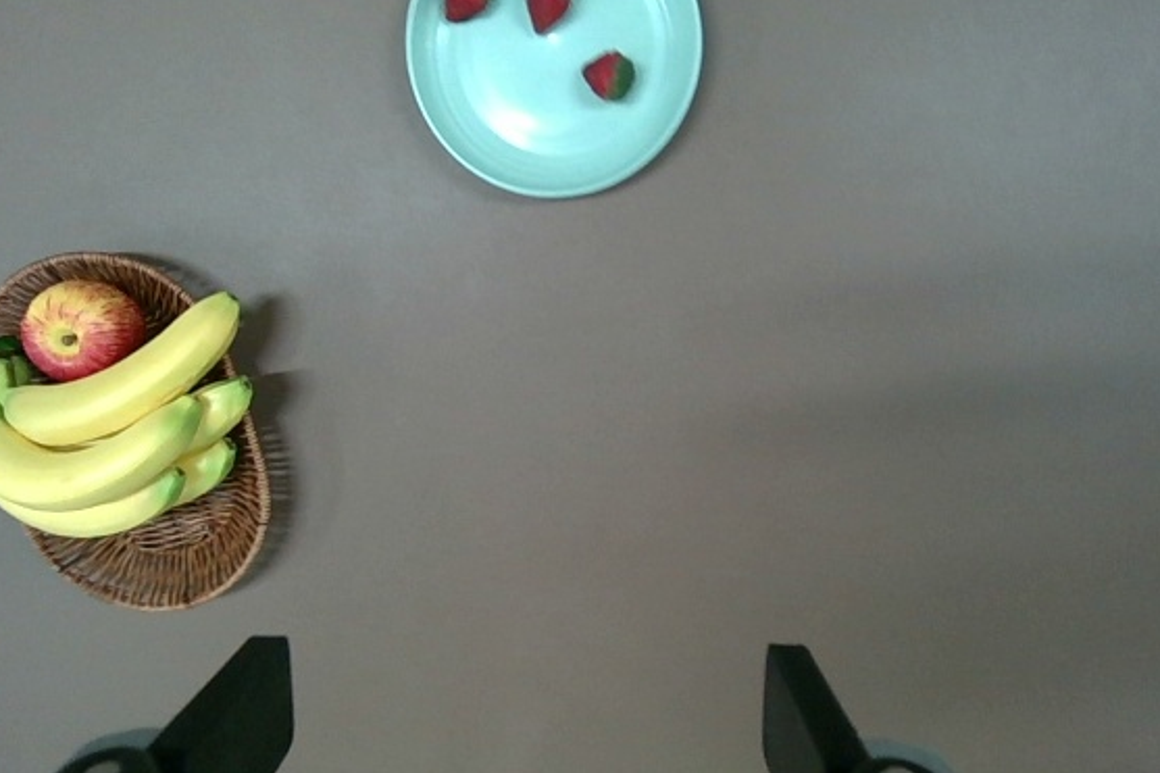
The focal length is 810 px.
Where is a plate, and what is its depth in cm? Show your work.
Location: (500, 90)
Edge pixels: (407, 40), (700, 40)
Span in pixels = 700 - 407 = 293 px
Actual span ≈ 19.9 cm
Depth = focal length * actual span / span in pixels = 810 * 19.9 / 293 = 55.0 cm
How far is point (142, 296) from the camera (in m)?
0.58
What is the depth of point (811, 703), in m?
0.12
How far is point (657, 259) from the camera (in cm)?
58.6
